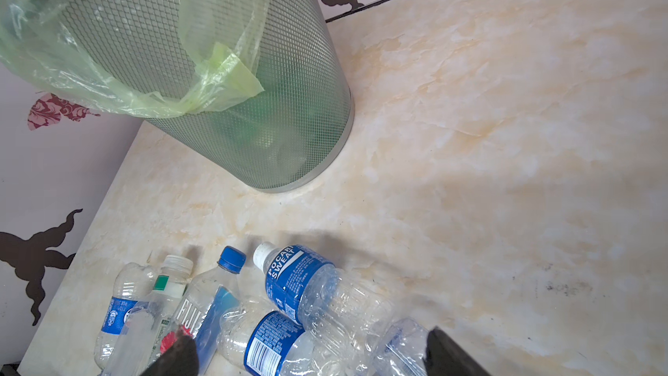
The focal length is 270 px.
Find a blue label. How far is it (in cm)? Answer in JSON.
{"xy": [275, 335], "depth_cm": 24.5}
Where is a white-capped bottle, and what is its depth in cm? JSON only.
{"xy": [133, 284], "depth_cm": 38.5}
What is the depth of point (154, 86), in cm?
20.0
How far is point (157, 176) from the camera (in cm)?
57.3
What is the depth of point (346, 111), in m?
0.35
